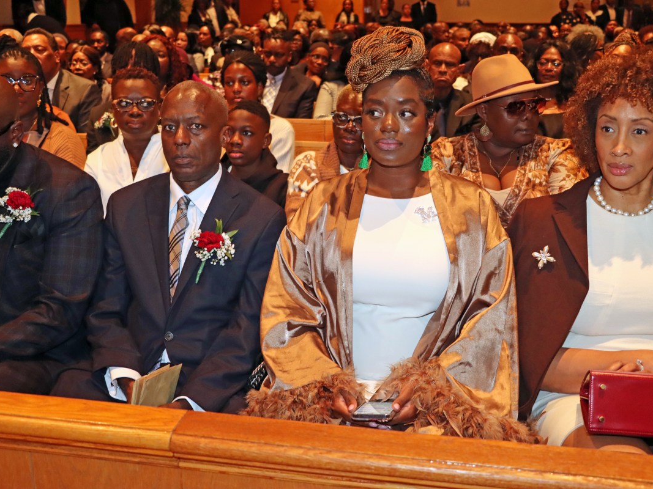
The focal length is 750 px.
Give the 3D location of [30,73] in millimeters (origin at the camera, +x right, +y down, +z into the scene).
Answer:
(-1755, -1014, 4477)

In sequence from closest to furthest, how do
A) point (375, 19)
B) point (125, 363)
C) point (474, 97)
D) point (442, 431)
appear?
point (442, 431)
point (125, 363)
point (474, 97)
point (375, 19)

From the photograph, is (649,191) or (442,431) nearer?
(442,431)

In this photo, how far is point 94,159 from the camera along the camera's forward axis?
14.2 ft

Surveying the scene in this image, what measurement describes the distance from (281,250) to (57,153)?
7.22 ft

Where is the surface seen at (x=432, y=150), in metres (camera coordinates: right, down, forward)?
(0.56, -0.50, 3.98)

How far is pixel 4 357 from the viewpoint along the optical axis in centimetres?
291

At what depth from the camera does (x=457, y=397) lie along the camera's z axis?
2.48 m

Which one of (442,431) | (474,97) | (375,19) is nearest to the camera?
(442,431)

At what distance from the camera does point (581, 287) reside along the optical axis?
2.70 metres

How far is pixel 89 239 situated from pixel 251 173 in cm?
143

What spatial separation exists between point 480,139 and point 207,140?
1.51m

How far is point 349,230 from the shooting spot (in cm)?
277

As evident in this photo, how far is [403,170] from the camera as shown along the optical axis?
2.84 m

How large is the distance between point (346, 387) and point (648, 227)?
50.8 inches

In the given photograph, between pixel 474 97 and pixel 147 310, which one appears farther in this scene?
pixel 474 97

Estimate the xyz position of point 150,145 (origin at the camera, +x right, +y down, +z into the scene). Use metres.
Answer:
(-1.01, -0.57, 4.34)

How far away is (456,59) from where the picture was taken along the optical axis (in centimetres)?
633

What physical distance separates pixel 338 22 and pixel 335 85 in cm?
1013

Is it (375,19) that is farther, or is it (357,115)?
(375,19)

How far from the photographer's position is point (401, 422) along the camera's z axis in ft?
8.08

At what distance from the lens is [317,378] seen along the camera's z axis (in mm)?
2555

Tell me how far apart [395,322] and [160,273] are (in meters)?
0.97
